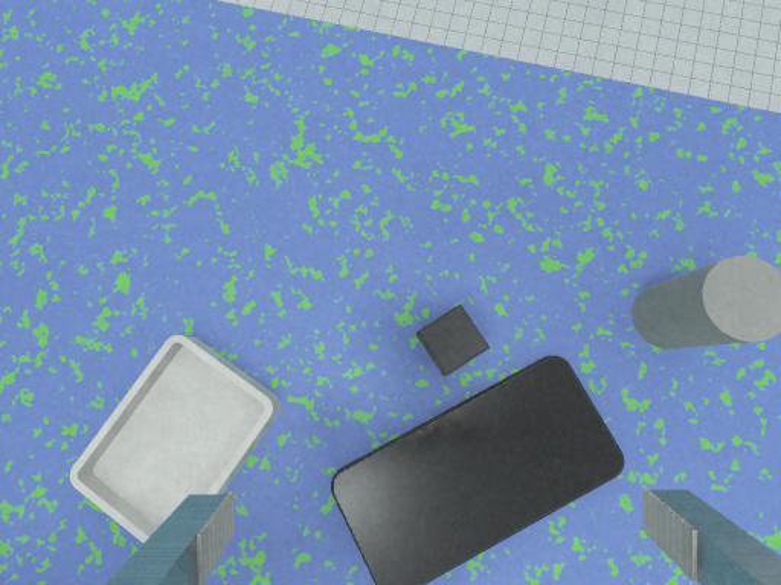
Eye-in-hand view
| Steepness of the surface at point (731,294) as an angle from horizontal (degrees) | 0 |
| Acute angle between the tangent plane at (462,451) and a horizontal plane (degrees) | 0 |
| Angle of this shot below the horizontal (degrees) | 80 |
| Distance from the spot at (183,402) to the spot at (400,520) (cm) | 14.9 |
